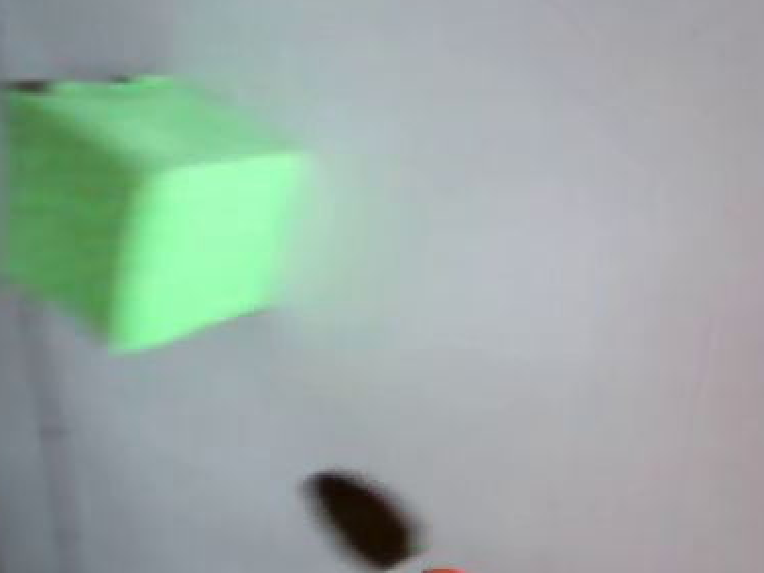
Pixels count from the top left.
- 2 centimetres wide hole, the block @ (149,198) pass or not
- no
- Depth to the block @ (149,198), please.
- 9.5 centimetres
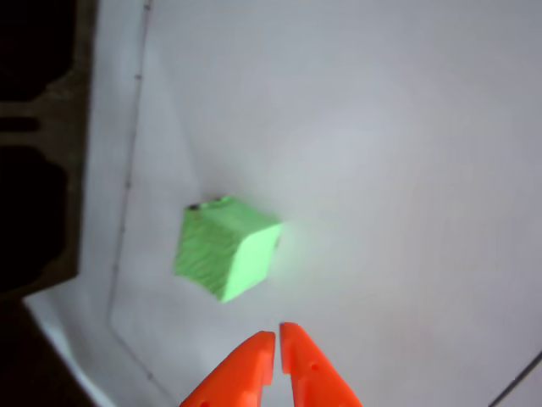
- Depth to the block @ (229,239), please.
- 11.5 centimetres
